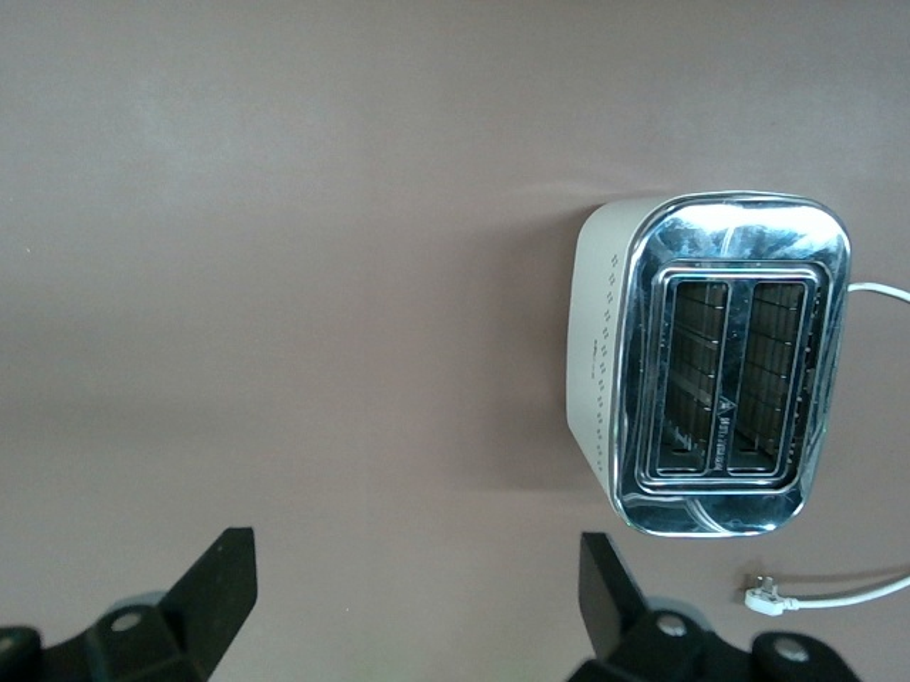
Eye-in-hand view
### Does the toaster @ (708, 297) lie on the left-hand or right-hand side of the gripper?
Right

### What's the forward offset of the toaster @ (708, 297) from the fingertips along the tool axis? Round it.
0.22 m

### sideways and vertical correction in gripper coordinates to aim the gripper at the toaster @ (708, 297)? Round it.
0.19 m right and 0.07 m up

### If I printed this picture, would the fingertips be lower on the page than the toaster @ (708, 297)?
Yes

